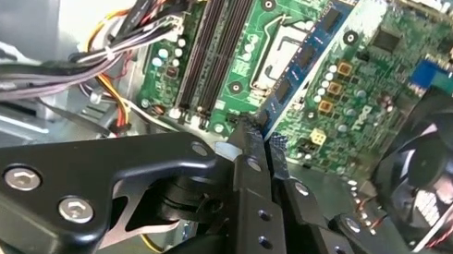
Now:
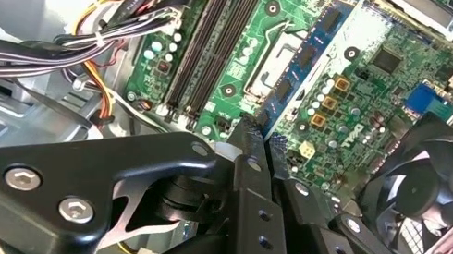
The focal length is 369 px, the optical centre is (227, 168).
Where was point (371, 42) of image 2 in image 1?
[368, 25]
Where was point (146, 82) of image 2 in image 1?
[157, 88]
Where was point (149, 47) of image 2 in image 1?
[156, 55]
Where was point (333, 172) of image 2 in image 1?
[346, 155]
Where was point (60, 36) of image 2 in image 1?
[74, 54]
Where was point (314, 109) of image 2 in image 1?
[320, 96]
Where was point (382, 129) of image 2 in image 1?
[390, 108]
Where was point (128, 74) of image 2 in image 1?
[140, 82]
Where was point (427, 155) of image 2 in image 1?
[435, 128]
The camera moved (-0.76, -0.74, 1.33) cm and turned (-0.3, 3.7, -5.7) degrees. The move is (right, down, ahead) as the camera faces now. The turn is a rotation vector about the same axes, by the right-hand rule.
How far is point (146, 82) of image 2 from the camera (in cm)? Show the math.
Same point in image 1: (157, 88)
Lens distortion: small
Corrected for the turn = (157, 88) rotated by (0.3, -3.7, 5.7) degrees = (140, 77)
Shift in x = 140 - 146 = -6 px, too small to triangulate
Depth by eye ≈ 31.4 cm
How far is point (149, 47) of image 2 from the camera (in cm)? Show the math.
Same point in image 1: (156, 55)
Lens distortion: small
Corrected for the turn = (156, 55) rotated by (0.3, -3.7, 5.7) degrees = (143, 44)
Shift in x = 143 - 149 = -6 px, too small to triangulate
Depth by eye ≈ 29.7 cm
